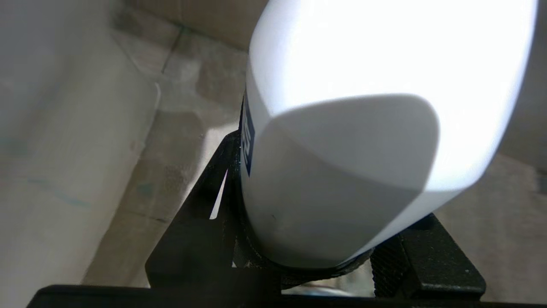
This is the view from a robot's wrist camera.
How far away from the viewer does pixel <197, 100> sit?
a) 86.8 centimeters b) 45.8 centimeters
b)
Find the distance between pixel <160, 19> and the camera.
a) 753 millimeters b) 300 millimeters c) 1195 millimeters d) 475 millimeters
d)
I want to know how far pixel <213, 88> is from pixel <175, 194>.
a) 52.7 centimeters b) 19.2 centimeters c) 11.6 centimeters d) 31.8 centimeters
b)
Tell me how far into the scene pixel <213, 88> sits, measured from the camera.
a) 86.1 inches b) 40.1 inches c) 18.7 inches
c)
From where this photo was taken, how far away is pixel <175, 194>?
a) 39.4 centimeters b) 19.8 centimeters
a)
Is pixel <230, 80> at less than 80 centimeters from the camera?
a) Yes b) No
a)
